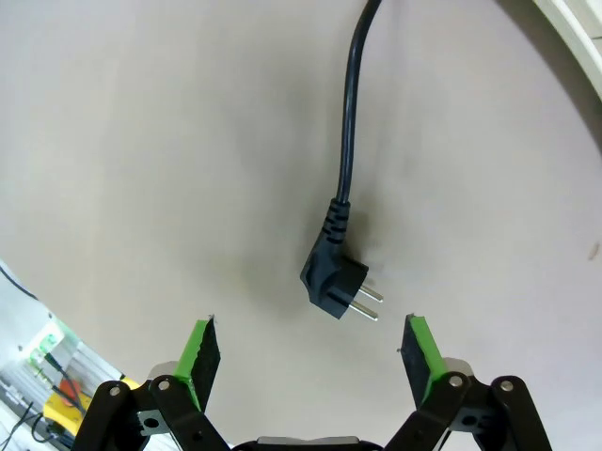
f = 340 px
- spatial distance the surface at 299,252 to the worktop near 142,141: 12.3 cm
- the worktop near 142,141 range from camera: 19.3 cm
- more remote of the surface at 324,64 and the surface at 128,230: The surface at 128,230
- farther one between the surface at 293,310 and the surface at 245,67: The surface at 293,310
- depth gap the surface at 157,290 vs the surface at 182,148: 3.4 cm
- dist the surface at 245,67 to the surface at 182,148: 6.2 cm
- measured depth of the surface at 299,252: 21.3 cm
